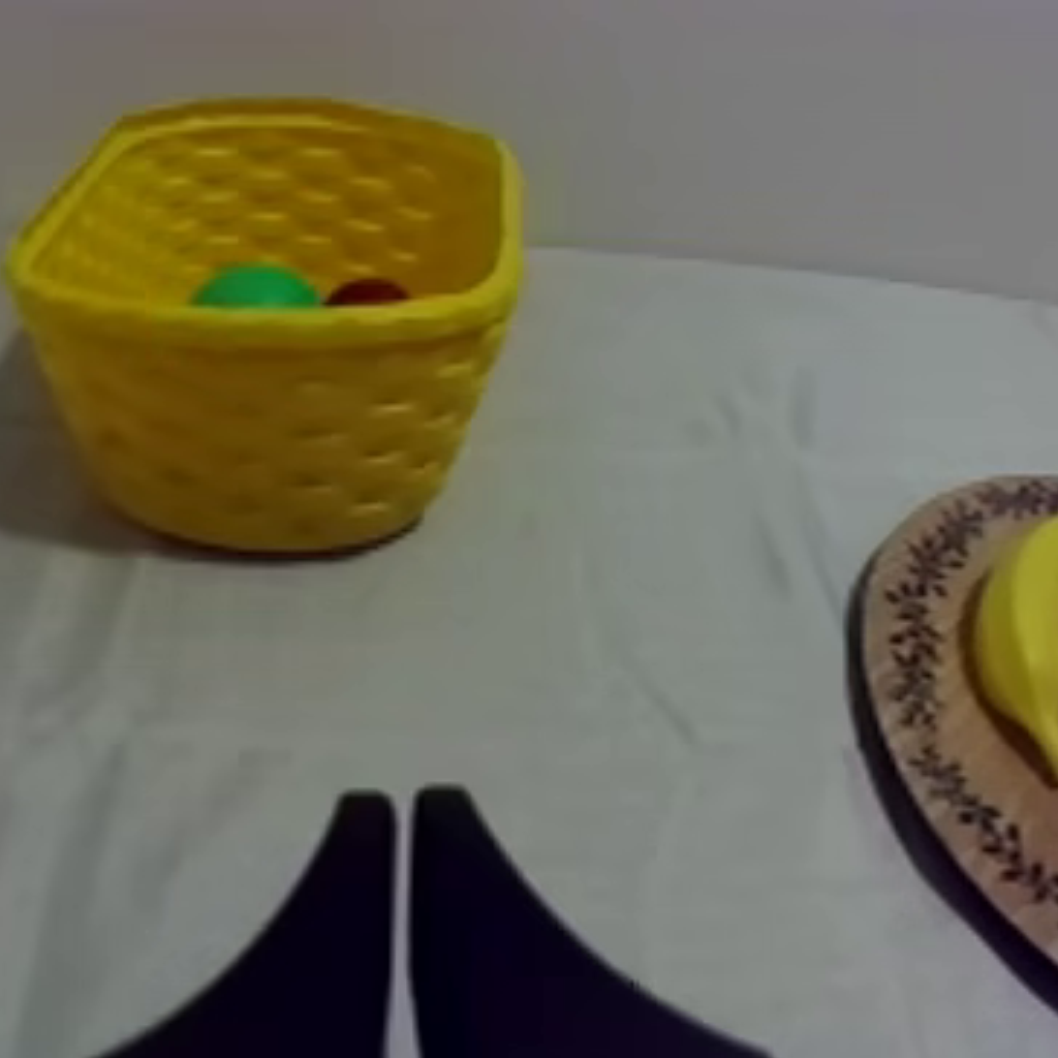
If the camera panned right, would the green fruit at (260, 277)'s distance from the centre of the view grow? yes
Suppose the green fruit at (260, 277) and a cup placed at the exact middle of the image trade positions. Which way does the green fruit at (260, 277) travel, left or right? right
